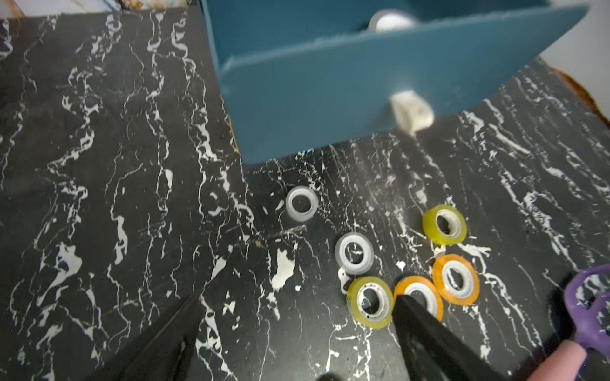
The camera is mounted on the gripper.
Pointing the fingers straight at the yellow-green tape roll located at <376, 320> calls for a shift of 3.2 inches right and 5.3 inches down.
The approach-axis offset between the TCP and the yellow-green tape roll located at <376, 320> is 3.1 inches.
